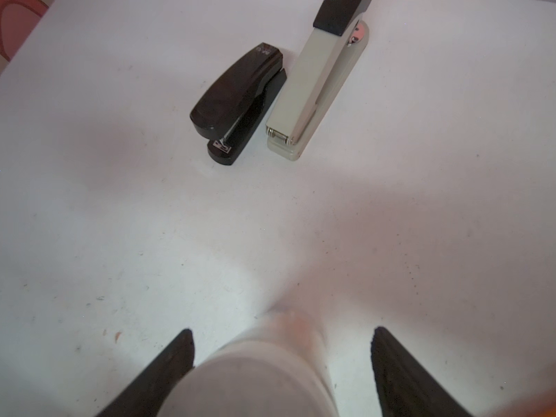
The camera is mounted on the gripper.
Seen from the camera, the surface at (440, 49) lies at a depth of 21.8 centimeters.
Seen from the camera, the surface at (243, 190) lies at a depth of 21.2 centimeters.
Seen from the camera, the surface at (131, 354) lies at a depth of 19.1 centimeters.
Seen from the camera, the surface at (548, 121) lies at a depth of 18.6 centimeters.
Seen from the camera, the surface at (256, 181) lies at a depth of 21.2 centimeters.
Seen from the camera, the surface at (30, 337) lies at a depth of 20.8 centimeters.
